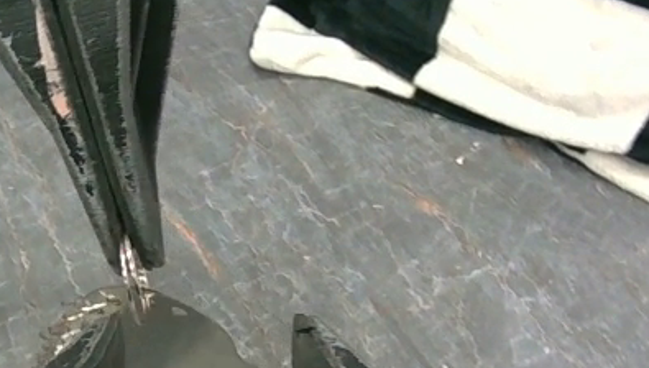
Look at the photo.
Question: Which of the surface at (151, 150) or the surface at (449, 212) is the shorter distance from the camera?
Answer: the surface at (151, 150)

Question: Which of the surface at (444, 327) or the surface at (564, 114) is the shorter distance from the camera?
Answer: the surface at (444, 327)

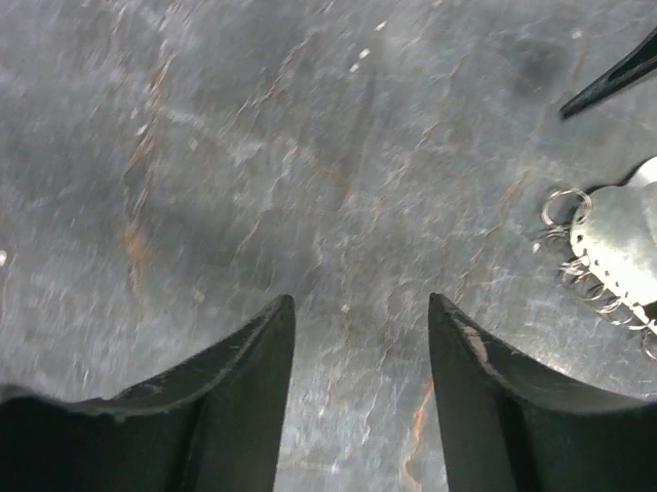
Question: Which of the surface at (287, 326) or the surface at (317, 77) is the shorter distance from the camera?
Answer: the surface at (287, 326)

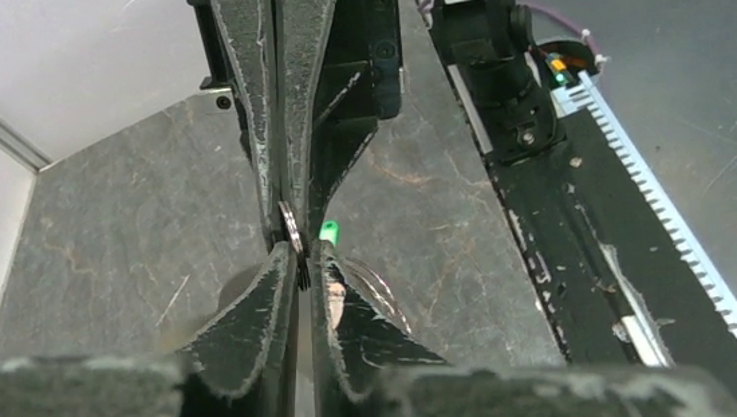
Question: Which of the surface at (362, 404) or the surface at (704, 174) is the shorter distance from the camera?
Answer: the surface at (362, 404)

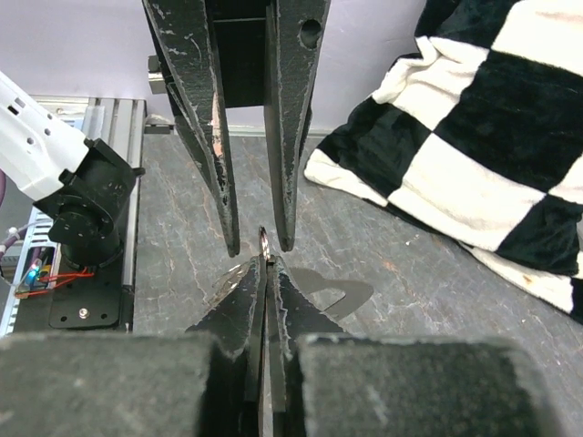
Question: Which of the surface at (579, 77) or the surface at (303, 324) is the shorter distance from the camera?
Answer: the surface at (303, 324)

